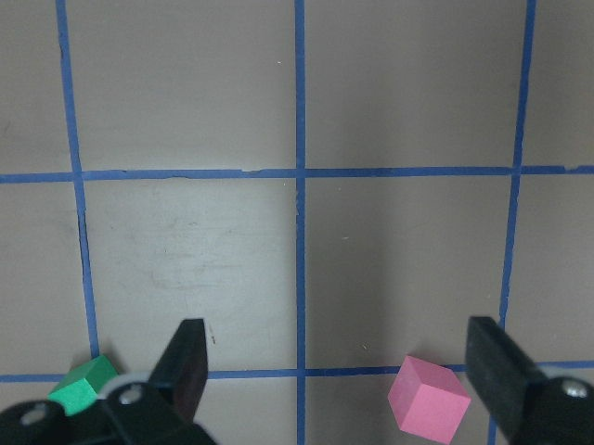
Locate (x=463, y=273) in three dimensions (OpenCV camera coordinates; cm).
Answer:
(18.4, 6.1, 50.2)

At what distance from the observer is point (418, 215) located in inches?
19.18

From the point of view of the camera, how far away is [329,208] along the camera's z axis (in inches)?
18.96

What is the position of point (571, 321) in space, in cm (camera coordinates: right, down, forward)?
(32.0, 12.0, 51.9)

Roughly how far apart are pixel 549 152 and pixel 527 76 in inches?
3.43

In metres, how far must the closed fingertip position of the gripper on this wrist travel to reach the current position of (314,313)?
0.35

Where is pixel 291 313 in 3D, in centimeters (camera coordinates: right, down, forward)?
(-1.5, 10.8, 50.3)

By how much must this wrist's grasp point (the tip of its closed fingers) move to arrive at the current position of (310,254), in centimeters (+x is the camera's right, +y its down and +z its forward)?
(-0.5, -0.1, 33.1)

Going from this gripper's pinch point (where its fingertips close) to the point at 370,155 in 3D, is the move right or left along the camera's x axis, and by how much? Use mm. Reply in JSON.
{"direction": "right", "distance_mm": 61}

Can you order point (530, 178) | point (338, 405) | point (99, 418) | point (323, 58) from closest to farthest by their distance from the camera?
1. point (99, 418)
2. point (323, 58)
3. point (530, 178)
4. point (338, 405)

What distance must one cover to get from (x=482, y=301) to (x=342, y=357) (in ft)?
0.58

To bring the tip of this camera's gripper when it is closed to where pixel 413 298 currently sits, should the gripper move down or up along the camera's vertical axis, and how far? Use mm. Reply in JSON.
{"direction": "down", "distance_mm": 52}

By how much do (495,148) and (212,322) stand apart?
373 millimetres

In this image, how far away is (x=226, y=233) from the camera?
1.583ft

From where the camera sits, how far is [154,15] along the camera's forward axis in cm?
43.8

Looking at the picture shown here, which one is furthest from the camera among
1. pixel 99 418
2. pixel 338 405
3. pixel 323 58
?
pixel 338 405

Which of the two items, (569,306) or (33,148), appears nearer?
(33,148)

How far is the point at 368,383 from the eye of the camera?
0.52 meters

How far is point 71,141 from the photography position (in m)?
0.46

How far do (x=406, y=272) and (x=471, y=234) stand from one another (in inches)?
3.39

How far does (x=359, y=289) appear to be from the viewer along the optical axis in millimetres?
501

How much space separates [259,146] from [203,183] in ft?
0.24

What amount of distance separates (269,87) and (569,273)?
1.328 ft

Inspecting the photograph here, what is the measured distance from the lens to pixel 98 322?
49.6 centimetres

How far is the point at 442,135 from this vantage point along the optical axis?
1.548ft

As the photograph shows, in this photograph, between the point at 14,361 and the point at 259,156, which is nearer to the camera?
the point at 259,156

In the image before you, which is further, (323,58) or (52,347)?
(52,347)
